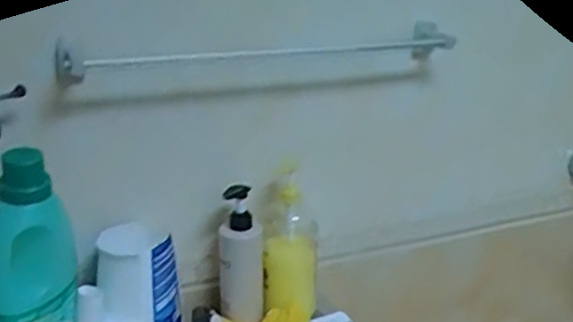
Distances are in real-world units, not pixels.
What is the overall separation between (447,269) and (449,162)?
0.228m

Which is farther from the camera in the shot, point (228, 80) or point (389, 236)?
point (389, 236)

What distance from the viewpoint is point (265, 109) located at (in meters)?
1.081

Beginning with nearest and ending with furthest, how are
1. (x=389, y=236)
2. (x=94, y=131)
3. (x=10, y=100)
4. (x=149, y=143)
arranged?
(x=10, y=100) → (x=94, y=131) → (x=149, y=143) → (x=389, y=236)

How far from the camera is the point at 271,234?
40.21 inches

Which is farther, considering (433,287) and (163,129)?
(433,287)

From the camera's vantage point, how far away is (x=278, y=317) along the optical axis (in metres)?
1.025

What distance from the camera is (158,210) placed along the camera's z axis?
1.035 m

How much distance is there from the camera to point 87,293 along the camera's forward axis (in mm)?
889

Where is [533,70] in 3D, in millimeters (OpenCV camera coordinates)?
(494, -181, 1305)

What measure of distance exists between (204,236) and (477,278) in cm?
63.2

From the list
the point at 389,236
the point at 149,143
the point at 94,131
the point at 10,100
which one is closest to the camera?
the point at 10,100

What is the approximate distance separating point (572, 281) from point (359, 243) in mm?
585

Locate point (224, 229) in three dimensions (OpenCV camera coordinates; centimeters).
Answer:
(-9.8, 10.9, 103.0)

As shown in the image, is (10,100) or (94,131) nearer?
(10,100)

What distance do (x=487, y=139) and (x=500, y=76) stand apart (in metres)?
0.127

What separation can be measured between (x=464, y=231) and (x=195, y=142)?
22.95 inches

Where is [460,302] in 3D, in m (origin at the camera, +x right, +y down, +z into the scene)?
(0.363, 0.296, 1.360)

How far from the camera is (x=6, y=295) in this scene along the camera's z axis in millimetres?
818

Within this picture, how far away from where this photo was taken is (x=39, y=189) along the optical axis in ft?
2.671

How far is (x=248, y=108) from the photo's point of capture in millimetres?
1066

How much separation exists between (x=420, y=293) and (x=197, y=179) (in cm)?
52.9

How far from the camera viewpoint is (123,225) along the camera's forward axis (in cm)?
98.7
